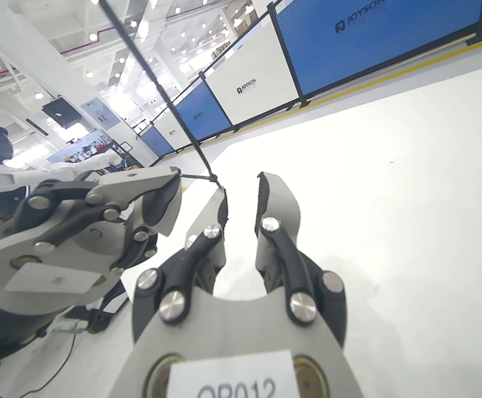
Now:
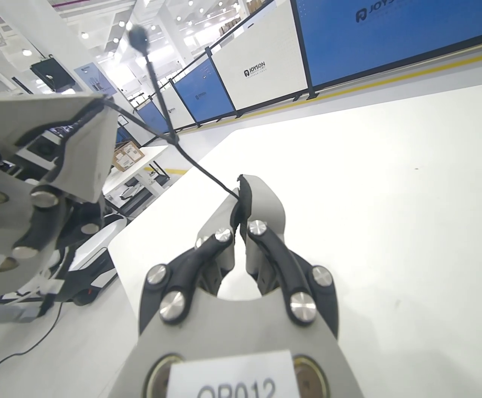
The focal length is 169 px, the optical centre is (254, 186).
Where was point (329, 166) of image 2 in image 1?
[316, 167]
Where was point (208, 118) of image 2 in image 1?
[207, 136]
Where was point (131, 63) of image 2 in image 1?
[132, 94]
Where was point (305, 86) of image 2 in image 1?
[297, 96]
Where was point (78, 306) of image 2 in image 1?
[92, 334]
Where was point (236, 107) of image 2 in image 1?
[233, 123]
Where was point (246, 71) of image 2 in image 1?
[239, 89]
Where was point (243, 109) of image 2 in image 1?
[240, 123]
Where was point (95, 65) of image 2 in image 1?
[99, 99]
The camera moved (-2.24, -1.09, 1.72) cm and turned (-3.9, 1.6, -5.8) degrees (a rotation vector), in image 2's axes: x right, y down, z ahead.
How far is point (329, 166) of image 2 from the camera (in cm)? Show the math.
Same point in image 1: (316, 167)
Lens distortion: small
Corrected for the turn = (316, 167) rotated by (3.9, -1.6, 5.8) degrees = (313, 162)
Disparity in x = 313 - 329 = -16 px
Pixels from centre = 313 - 254 = 59 px
Depth = (focal length × move right - pixels from centre × move ahead) / disparity = (169 × (-2.24) - 59 × 1.72) / (-16) = (-378.56 - 101.48) / (-16) = -480.04 / (-16) = 30.0 cm
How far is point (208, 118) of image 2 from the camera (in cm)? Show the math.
Same point in image 1: (207, 136)
Lens distortion: small
Corrected for the turn = (207, 136) rotated by (3.9, -1.6, 5.8) degrees = (207, 118)
Disparity in x = 207 - 208 = -1 px, too small to triangulate
Depth by eye ≈ 301.1 cm
